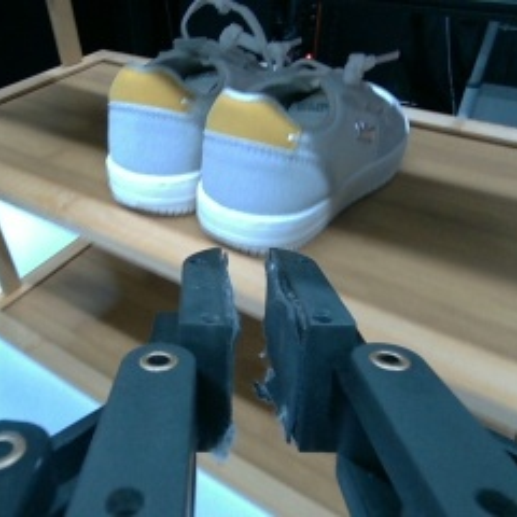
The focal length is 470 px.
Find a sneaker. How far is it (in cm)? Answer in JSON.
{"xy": [304, 145], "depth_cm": 18.7}
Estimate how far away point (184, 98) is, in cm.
21.0
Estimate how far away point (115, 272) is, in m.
0.481
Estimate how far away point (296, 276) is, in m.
0.094
